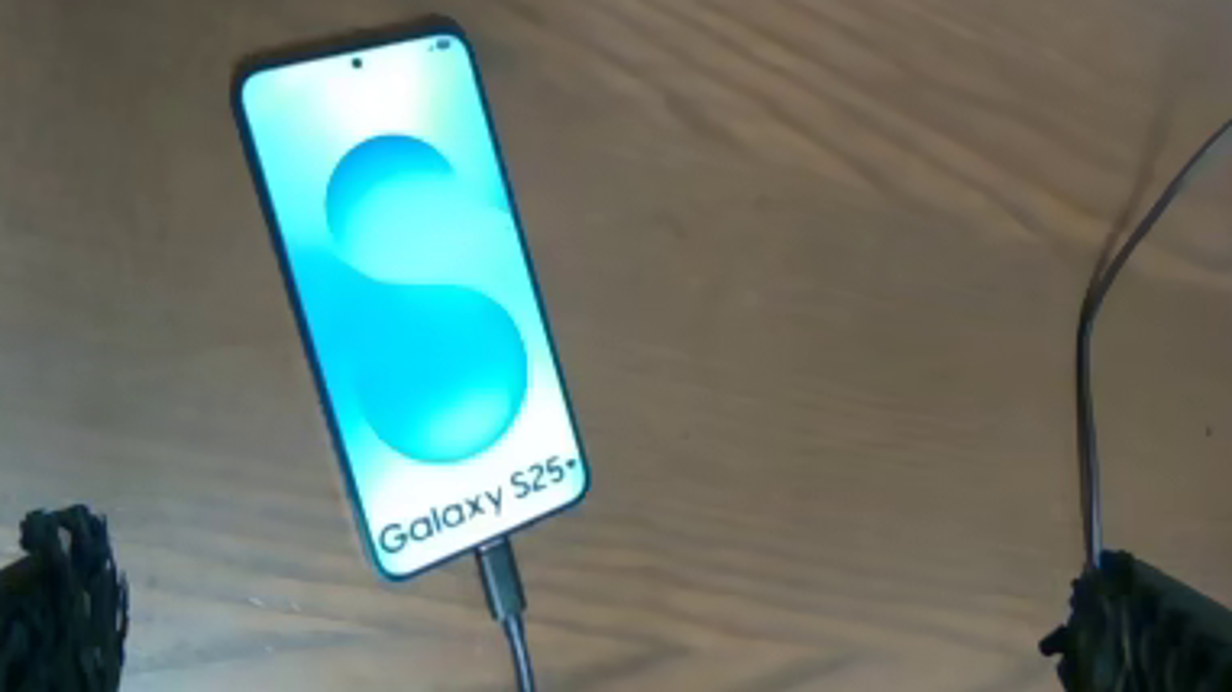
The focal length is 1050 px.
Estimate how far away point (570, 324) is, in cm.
35.1
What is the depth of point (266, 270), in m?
0.30
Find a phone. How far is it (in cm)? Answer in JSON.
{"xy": [360, 105], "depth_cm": 31.1}
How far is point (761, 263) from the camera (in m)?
0.39
